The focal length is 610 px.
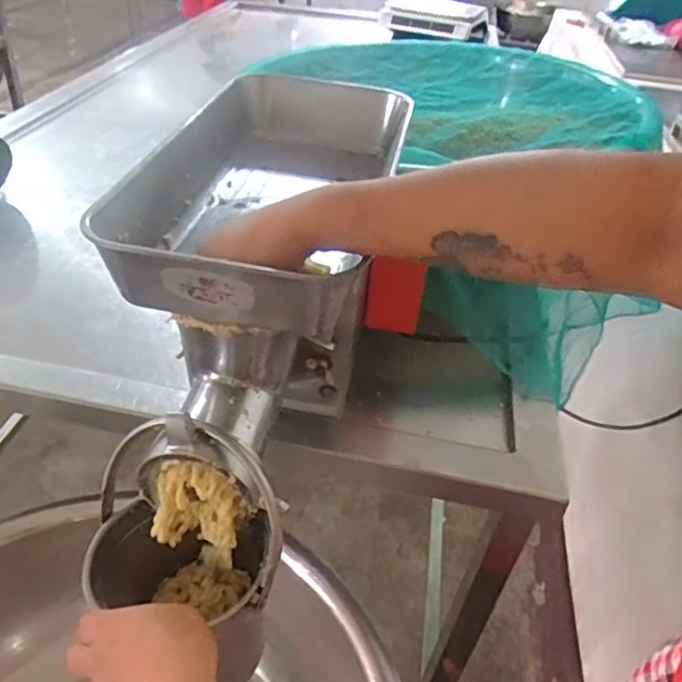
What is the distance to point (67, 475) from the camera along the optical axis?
153.8 centimetres

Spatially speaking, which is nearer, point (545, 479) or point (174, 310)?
point (174, 310)

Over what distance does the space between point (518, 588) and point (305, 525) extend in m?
0.516

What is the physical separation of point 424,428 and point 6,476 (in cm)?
123.0

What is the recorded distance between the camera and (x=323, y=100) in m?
0.678

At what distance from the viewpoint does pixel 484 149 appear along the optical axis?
1021mm

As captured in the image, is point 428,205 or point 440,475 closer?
point 428,205

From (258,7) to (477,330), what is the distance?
2.152 meters

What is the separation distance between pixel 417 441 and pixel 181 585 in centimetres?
27.6

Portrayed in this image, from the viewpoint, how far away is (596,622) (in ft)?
3.882

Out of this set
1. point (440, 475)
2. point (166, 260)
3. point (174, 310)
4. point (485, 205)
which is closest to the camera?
point (485, 205)

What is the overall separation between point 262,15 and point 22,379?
7.415 feet

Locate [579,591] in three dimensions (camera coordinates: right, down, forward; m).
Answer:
(0.470, 0.495, 1.244)

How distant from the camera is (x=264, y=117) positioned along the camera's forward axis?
67.8cm

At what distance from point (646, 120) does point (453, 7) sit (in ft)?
4.346

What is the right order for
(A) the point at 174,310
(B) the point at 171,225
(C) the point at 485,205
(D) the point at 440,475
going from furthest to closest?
1. (D) the point at 440,475
2. (B) the point at 171,225
3. (A) the point at 174,310
4. (C) the point at 485,205

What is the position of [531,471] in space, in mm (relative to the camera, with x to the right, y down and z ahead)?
(191, 132, 631)

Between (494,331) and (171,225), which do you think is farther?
(494,331)

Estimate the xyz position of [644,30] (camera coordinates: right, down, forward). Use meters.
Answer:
(1.162, -1.194, 2.419)

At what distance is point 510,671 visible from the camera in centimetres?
127.1

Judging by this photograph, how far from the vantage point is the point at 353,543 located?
4.746 ft

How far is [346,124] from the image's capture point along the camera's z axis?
685 mm

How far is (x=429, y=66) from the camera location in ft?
3.874
